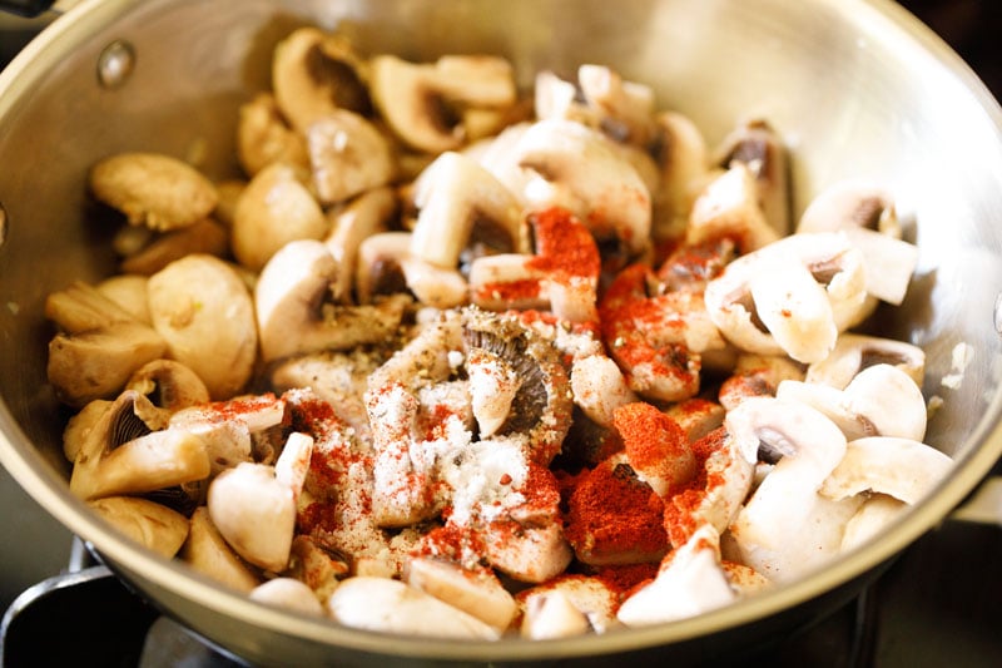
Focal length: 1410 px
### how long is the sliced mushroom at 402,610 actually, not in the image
Somewhere around 3.9 centimetres.

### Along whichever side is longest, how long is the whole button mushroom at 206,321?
I'd guess 4.2 centimetres.

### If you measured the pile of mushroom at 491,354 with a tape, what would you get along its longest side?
I'd guess 24.2 centimetres.

